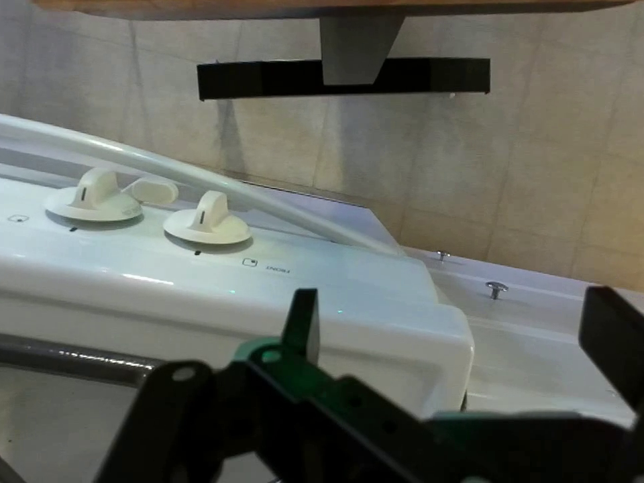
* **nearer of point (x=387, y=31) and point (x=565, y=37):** point (x=387, y=31)
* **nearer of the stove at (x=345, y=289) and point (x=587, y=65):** the stove at (x=345, y=289)
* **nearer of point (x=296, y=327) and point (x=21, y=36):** point (x=296, y=327)
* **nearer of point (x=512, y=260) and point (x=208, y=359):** point (x=208, y=359)
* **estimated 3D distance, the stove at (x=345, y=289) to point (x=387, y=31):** 17 inches
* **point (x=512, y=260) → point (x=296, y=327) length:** 43 inches
